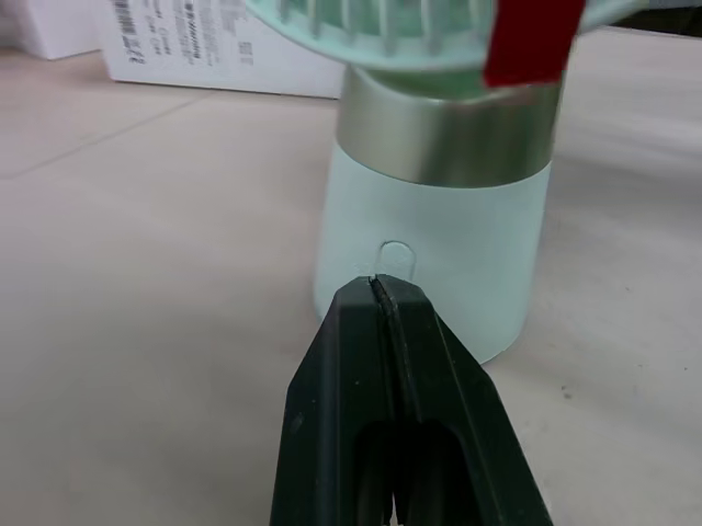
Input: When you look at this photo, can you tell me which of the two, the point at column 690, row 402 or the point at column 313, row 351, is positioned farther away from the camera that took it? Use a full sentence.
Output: Checking the point at column 690, row 402 against the point at column 313, row 351, the farther from the camera turns out to be the point at column 690, row 402.
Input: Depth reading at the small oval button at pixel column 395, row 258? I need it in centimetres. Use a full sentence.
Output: The distance from the camera to the small oval button at pixel column 395, row 258 is 11.6 cm.
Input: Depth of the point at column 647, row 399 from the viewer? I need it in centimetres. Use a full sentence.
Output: The camera sees the point at column 647, row 399 at a depth of 12.6 cm.
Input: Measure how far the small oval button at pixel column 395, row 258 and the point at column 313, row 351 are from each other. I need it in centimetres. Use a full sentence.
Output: The 3D distance between the small oval button at pixel column 395, row 258 and the point at column 313, row 351 comes to 5.1 cm.
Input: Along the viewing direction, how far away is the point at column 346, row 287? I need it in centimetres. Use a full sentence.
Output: Judging by eye, the point at column 346, row 287 is 9.4 cm from the camera.
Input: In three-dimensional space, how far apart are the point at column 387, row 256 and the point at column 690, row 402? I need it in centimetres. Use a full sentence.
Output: The real-world distance between the point at column 387, row 256 and the point at column 690, row 402 is approximately 10.1 cm.
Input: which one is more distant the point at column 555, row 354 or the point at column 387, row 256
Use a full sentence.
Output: Checking the point at column 555, row 354 against the point at column 387, row 256, the farther from the camera turns out to be the point at column 555, row 354.
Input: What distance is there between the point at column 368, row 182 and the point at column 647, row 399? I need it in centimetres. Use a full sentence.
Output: The direct distance between the point at column 368, row 182 and the point at column 647, row 399 works out to 10.5 cm.
